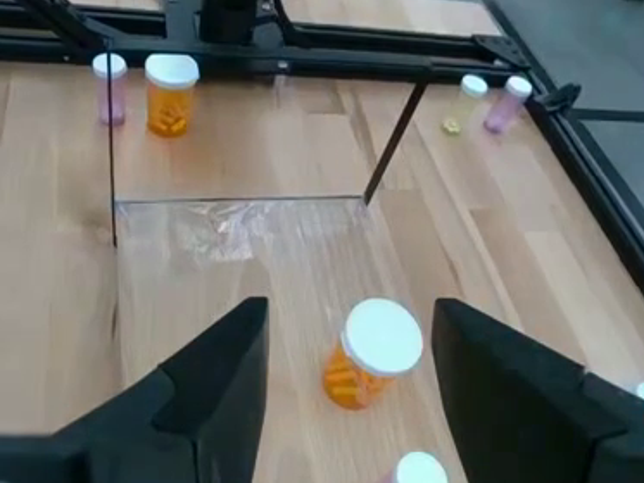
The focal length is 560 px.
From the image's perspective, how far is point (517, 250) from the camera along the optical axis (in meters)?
0.54

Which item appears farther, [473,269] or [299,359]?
[473,269]

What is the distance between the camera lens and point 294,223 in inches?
17.13

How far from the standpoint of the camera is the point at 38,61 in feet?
1.75

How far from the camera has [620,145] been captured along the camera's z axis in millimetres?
2277

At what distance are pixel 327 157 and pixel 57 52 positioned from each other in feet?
0.93

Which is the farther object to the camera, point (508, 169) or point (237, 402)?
point (508, 169)

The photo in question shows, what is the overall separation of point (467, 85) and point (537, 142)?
0.439 feet

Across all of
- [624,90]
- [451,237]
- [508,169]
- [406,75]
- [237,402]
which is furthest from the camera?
[624,90]

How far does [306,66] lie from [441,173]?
7.40 inches

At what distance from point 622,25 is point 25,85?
3270mm

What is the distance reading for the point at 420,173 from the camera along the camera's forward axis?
0.58 metres

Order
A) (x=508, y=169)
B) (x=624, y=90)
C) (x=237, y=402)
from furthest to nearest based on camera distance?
(x=624, y=90), (x=508, y=169), (x=237, y=402)

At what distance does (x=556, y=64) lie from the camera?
2.57 meters

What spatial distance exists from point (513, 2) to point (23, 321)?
302.5cm

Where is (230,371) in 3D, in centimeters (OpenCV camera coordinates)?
(-1.3, 1.8, 7.7)

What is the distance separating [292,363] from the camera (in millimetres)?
364

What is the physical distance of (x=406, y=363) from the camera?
0.31 metres

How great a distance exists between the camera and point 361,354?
0.30m

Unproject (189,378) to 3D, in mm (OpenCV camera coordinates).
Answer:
(-18, 18, 74)

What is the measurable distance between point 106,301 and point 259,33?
345 millimetres

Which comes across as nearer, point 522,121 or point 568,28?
point 522,121

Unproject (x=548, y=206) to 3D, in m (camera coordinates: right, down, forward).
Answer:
(0.235, -0.037, 0.595)
